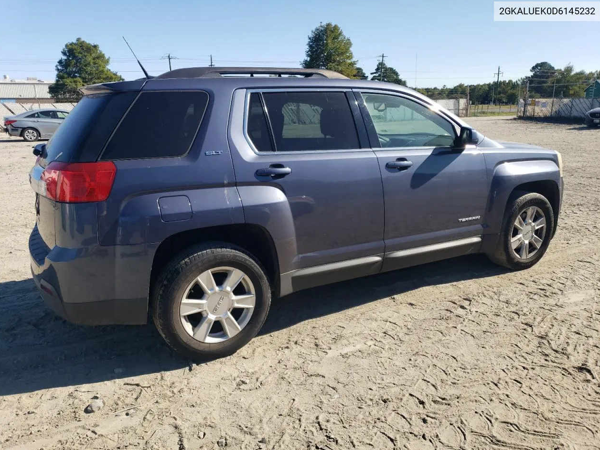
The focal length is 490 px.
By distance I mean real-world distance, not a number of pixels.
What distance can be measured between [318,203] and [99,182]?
1.51 metres

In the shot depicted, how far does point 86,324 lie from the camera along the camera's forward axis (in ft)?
10.4

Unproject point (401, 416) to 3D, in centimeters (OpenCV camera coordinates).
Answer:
(58, 110, 278)

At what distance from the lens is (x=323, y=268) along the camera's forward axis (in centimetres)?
378

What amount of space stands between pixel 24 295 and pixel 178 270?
7.20 feet

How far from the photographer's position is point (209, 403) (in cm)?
293

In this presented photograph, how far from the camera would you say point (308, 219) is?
3.59 m

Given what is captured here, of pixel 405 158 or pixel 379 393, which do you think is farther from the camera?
pixel 405 158

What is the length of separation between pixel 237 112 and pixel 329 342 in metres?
1.83

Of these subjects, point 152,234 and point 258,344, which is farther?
point 258,344

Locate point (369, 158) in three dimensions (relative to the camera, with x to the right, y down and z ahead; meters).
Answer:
(0.55, -0.53, 3.87)

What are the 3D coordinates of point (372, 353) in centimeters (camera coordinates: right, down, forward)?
(52, 92, 348)

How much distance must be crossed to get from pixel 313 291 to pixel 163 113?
224 centimetres

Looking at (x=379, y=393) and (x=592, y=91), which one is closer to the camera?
(x=379, y=393)

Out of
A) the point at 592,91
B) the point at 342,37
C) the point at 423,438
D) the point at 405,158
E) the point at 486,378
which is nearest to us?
the point at 423,438

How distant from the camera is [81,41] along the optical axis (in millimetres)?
54947

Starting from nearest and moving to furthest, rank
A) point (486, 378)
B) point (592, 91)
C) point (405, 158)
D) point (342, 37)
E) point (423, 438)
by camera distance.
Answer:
point (423, 438) → point (486, 378) → point (405, 158) → point (592, 91) → point (342, 37)

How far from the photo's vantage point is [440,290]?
4.58 metres

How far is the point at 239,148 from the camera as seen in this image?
336cm

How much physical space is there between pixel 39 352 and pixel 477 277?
3939mm

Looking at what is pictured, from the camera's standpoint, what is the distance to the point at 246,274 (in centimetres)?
341

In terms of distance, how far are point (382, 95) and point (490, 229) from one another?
166 cm

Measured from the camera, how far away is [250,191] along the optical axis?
11.0 ft
